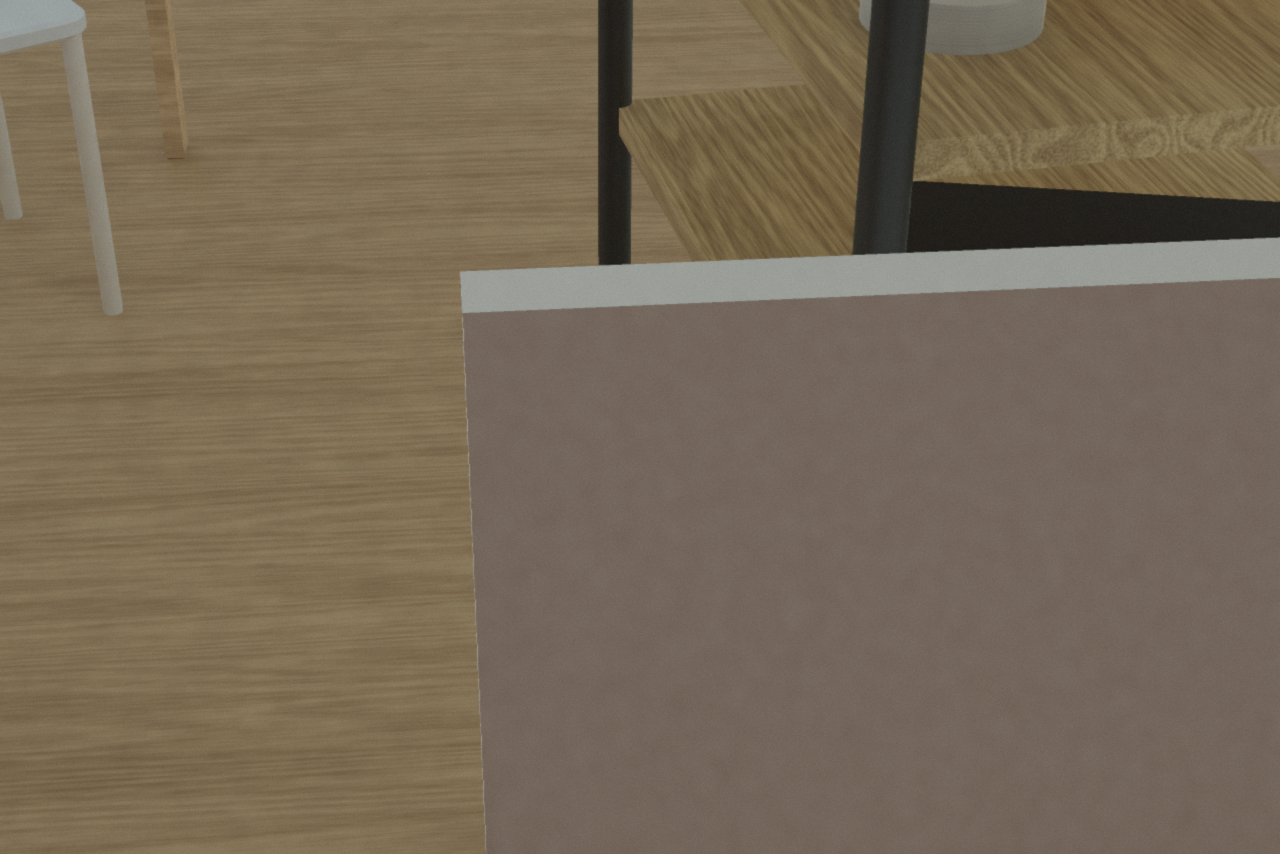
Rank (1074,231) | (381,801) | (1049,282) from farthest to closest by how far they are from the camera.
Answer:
1. (381,801)
2. (1074,231)
3. (1049,282)

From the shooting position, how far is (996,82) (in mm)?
707

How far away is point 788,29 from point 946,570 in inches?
12.21

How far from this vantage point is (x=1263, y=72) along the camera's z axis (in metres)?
0.717

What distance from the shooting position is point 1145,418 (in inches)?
19.25

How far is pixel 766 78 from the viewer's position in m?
3.664

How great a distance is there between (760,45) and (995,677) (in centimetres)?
336.8

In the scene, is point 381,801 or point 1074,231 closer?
point 1074,231

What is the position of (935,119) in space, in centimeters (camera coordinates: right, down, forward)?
(10.2, -10.6, 67.9)

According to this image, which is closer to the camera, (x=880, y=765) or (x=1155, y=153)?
(x=880, y=765)

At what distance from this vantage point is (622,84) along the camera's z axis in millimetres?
1054

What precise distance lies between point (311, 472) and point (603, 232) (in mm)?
1524

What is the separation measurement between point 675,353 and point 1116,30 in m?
0.359

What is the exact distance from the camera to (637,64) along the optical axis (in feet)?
12.184

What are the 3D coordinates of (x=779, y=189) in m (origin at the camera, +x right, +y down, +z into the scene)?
(0.069, -0.118, 0.980)

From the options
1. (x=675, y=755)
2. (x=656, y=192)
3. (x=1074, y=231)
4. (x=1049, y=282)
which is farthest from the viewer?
(x=656, y=192)

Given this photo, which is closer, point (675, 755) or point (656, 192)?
point (675, 755)

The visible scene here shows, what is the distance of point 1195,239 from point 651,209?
7.847 ft

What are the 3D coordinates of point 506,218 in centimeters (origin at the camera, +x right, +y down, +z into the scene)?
(-21.5, -33.5, 317.5)

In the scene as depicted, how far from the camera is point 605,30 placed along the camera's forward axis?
1.038 meters

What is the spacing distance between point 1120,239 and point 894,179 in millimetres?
217

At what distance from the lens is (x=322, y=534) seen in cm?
244.9

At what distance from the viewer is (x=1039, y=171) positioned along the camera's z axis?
1.000m
